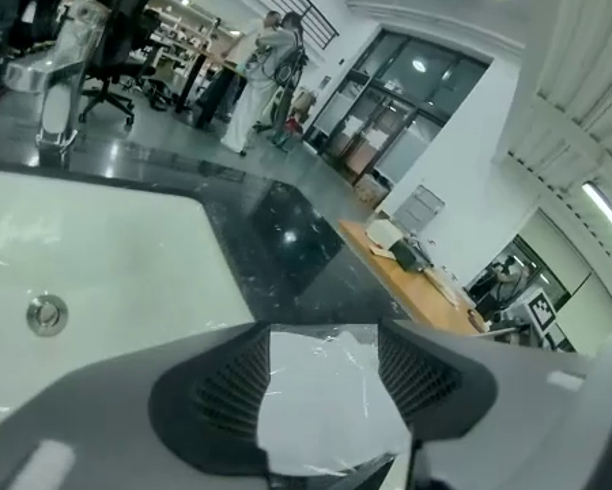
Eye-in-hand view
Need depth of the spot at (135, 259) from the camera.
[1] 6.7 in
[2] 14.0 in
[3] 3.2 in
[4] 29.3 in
[1] 6.7 in

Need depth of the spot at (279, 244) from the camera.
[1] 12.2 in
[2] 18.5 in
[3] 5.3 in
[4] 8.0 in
[1] 12.2 in

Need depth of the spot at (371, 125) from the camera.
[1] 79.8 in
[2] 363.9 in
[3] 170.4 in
[3] 170.4 in

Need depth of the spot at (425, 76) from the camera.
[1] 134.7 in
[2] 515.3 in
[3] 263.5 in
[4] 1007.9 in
[1] 134.7 in

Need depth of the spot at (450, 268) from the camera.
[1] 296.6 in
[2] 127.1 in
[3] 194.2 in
[2] 127.1 in

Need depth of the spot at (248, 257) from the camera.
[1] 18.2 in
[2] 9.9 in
[2] 9.9 in

